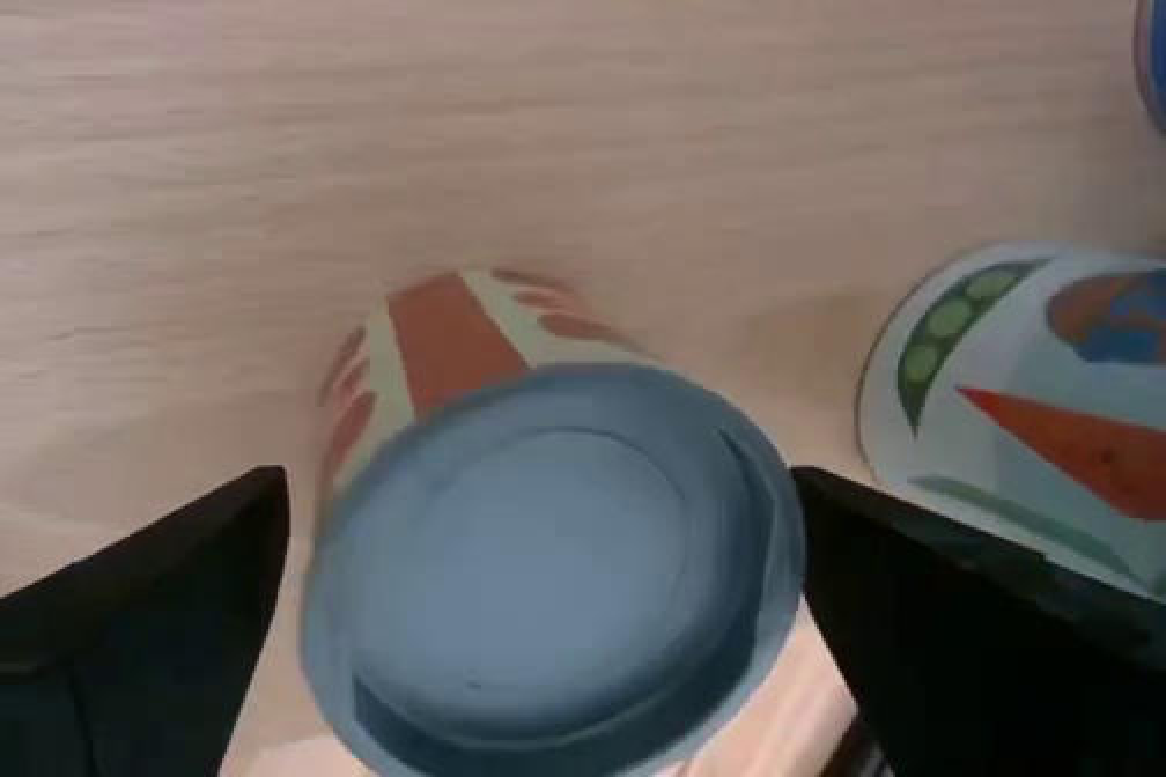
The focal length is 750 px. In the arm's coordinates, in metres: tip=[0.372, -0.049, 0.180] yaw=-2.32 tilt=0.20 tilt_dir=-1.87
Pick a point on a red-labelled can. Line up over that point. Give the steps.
Red-labelled can: pixel (537, 558)
Going straight down, the gripper lands at: (547, 493)
Offset right in the image ~ -0.005 m
Offset up in the image ~ -0.003 m
Image right, in the arm's axes = (cos(yaw), sin(yaw)) = (cos(-2.32), sin(-2.32)) = (-0.681, -0.732)
Image up, in the arm's axes = (-sin(yaw), cos(yaw)) = (0.732, -0.681)
Move = offset right * image right + offset up * image up = -0.005 * (-0.681, -0.732) + (-0.003) * (0.732, -0.681) = (0.001, 0.006) m
New position = tip + move = (0.372, -0.049) + (0.001, 0.006) = (0.373, -0.043) m
Length of the move = sqrt(0.001**2 + 0.006**2) = 0.006 m
Lined up before moving (within 0.02 m)? 0.006 < 0.02, so yes
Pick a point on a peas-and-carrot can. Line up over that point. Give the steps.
Peas-and-carrot can: pixel (1037, 408)
Going straight down, the gripper lands at: (547, 493)
Offset right in the image ~ 0.080 m
Offset up in the image ~ 0.009 m
Image right, in the arm's axes = (cos(yaw), sin(yaw)) = (cos(-2.32), sin(-2.32)) = (-0.681, -0.732)
Image up, in the arm's axes = (-sin(yaw), cos(yaw)) = (0.732, -0.681)
Move = offset right * image right + offset up * image up = 0.080 * (-0.681, -0.732) + 0.009 * (0.732, -0.681) = (-0.048, -0.065) m
New position = tip + move = (0.372, -0.049) + (-0.048, -0.065) = (0.324, -0.114) m
Length of the move = sqrt((-0.048)**2 + (-0.065)**2) = 0.081 m
Lined up before moving (within 0.02 m)? 0.081 >= 0.02, so no
